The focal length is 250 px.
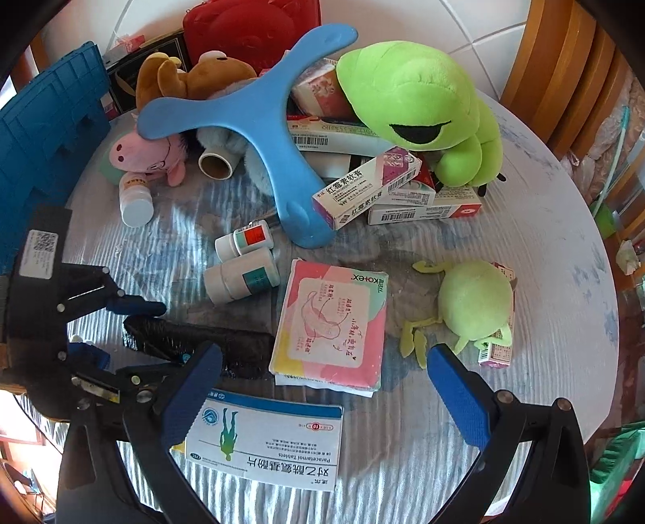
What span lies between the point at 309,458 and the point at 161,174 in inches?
14.74

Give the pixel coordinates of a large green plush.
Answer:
[423,105]

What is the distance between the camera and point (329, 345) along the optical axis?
0.492 ft

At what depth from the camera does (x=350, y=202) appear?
7.18 inches

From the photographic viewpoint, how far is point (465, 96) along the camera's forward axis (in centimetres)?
11.8

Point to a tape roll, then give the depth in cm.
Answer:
(216,163), 26.7 cm

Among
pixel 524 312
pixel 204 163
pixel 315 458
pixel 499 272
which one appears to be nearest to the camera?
pixel 315 458

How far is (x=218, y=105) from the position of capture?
187 millimetres

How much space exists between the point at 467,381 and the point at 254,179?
24.4 centimetres

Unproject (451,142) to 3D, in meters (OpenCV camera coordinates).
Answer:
(0.102, -0.103, 0.156)

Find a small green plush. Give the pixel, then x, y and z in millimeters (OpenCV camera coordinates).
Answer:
[472,306], at (112, 26, 159)

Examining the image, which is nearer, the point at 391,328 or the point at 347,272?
the point at 347,272

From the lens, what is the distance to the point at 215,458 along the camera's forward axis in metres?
0.137

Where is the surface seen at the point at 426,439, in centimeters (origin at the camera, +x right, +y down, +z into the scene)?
(8.6, 13.8, 15.7)

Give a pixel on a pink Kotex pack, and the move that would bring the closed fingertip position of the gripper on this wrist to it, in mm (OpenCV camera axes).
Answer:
(331, 327), offset (5, -2, 25)

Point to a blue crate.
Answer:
(44,133)

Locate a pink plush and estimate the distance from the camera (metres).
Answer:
(149, 153), 0.209 metres

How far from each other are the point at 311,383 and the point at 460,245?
201 mm

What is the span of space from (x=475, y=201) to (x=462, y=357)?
16.8 centimetres

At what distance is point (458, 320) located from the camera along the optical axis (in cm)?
16.8

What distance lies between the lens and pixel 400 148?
198mm

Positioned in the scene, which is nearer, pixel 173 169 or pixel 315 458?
pixel 315 458

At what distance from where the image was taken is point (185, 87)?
0.209 metres
